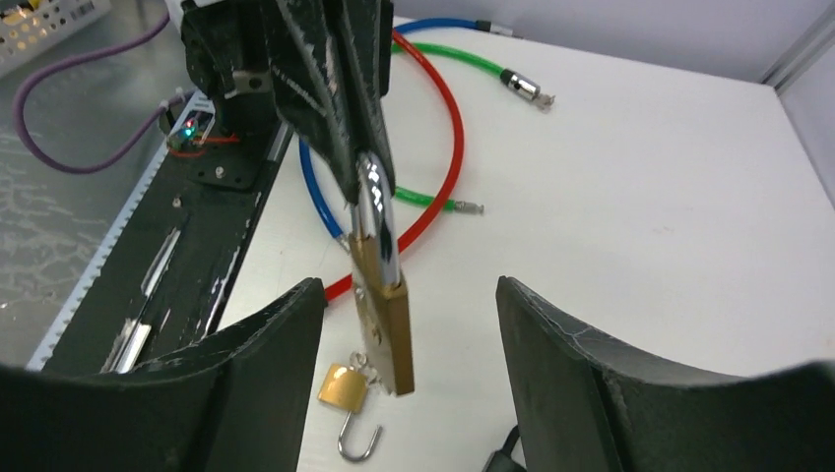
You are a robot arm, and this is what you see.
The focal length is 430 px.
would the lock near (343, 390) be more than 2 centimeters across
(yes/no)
yes
